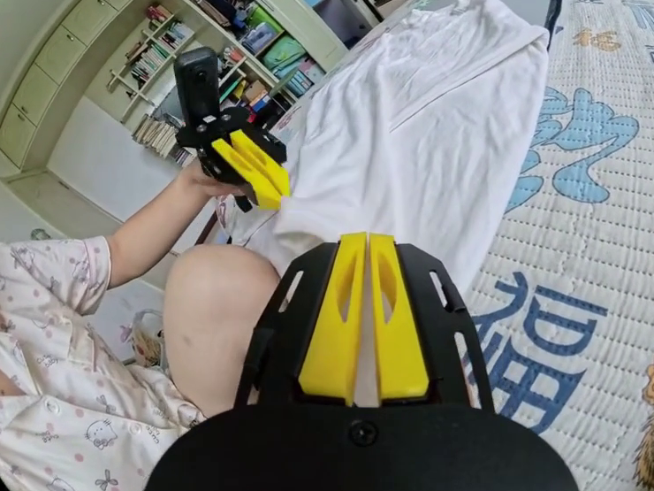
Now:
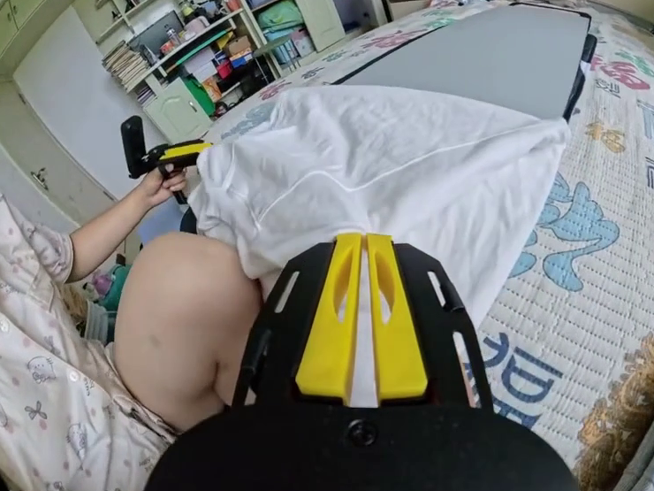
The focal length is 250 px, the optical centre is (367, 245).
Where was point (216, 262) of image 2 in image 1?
[233, 262]
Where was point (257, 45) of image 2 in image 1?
[271, 85]
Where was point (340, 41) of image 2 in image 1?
[344, 57]
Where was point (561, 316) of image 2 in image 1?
[589, 235]
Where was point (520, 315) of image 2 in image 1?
[535, 246]
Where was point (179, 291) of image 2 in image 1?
[201, 291]
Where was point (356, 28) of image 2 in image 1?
[357, 42]
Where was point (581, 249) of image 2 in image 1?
[597, 154]
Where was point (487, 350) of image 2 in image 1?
[501, 296]
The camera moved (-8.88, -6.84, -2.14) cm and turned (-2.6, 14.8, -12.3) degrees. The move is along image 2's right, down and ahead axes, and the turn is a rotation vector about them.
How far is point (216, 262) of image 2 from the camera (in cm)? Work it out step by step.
Match in image 1: (233, 262)
Lens distortion: too large to triangulate
Depth ≈ 32.8 cm
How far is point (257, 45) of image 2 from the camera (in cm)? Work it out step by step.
Match in image 1: (271, 85)
Lens distortion: too large to triangulate
Depth ≈ 254.5 cm
